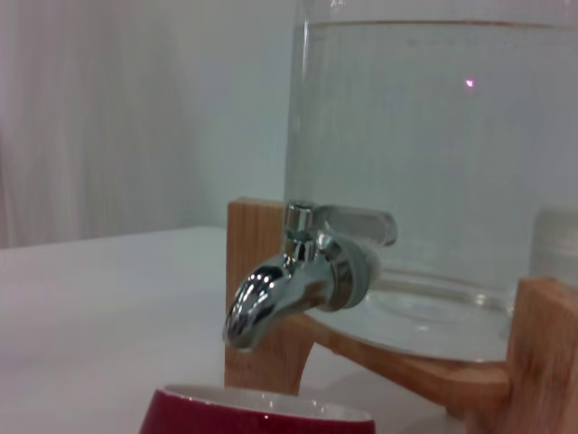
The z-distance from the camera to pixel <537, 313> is 20.1 centimetres.
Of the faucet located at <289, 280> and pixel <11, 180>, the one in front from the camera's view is the faucet located at <289, 280>.
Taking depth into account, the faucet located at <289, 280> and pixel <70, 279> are 40.2 centimetres apart.
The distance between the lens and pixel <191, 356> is 42.1 centimetres.
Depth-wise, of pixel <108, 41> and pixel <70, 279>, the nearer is pixel <70, 279>.
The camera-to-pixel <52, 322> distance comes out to 46.0 centimetres.
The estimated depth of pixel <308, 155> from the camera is 24.2 centimetres.
